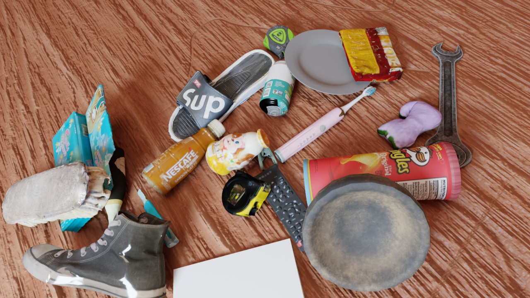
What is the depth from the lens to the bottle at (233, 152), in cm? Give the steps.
Edges: (208, 165), (266, 135)
Actual size across the line of sight ≈ 11.3 cm
Size in pixels = sqrt((266 - 208)^2 + (165 - 135)^2) = 65 px
Focal length ≈ 380 px
Depth = focal length * actual size / size in pixels = 380 * 11.3 / 65 = 66.1 cm
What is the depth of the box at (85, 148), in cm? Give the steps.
Edges: (101, 85), (62, 231)
Actual size across the line of sight ≈ 27.9 cm
Size in pixels = sqrt((101 - 62)^2 + (231 - 85)^2) = 151 px
Depth = focal length * actual size / size in pixels = 380 * 27.9 / 151 = 70.2 cm
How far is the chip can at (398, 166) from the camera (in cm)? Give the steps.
Edges: (303, 175), (460, 170)
Actual size across the line of sight ≈ 23.8 cm
Size in pixels = sqrt((460 - 303)^2 + (175 - 170)^2) = 157 px
Depth = focal length * actual size / size in pixels = 380 * 23.8 / 157 = 57.6 cm
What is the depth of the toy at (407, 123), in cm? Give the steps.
Edges: (392, 145), (433, 107)
Actual size across the line of sight ≈ 9.6 cm
Size in pixels = sqrt((433 - 392)^2 + (145 - 107)^2) = 56 px
Depth = focal length * actual size / size in pixels = 380 * 9.6 / 56 = 65.1 cm
